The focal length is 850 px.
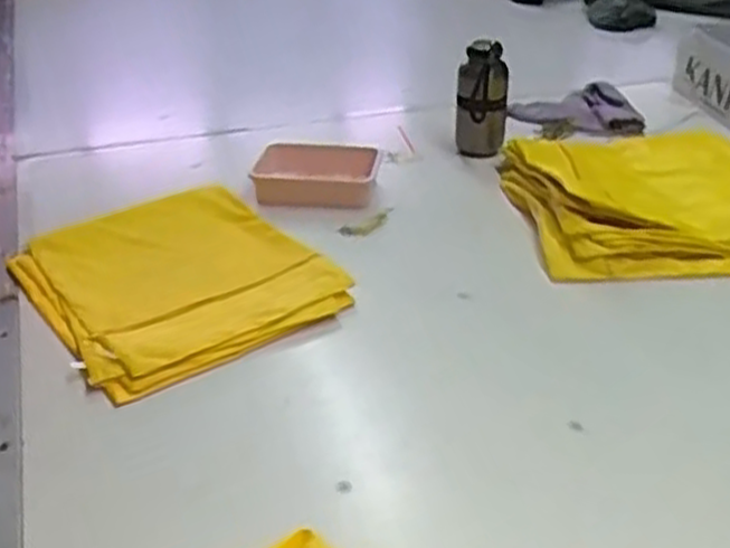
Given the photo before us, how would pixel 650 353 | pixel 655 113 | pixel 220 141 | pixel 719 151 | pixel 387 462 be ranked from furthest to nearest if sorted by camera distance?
pixel 655 113 > pixel 220 141 > pixel 719 151 > pixel 650 353 > pixel 387 462

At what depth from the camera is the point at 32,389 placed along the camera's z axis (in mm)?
809

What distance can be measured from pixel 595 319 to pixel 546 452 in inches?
9.45

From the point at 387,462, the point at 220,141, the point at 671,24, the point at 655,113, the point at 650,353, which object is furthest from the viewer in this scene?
the point at 671,24

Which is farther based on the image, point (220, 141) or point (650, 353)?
point (220, 141)

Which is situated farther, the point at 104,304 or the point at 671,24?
the point at 671,24

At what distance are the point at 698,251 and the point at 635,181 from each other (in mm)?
147

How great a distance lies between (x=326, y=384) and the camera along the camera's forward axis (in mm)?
811

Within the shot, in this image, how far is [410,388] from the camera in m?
0.793

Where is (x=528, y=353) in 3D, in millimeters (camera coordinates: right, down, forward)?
(163, 80, 848)

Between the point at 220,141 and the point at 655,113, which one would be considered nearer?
the point at 220,141

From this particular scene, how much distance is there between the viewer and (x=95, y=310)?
3.104 feet

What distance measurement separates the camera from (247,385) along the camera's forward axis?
32.33 inches

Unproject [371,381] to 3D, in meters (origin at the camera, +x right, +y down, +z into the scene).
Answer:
(0.006, 0.102, 0.806)

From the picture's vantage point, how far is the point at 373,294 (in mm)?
962

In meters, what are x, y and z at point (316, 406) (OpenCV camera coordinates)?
(-0.044, 0.121, 0.781)

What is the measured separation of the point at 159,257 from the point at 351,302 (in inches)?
9.79

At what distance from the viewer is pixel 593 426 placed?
761mm

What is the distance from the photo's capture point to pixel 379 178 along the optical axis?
1227 millimetres

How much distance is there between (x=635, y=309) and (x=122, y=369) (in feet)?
1.788

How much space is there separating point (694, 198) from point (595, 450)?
0.501m

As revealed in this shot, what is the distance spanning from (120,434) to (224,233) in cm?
35.0

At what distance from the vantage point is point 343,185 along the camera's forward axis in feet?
3.872
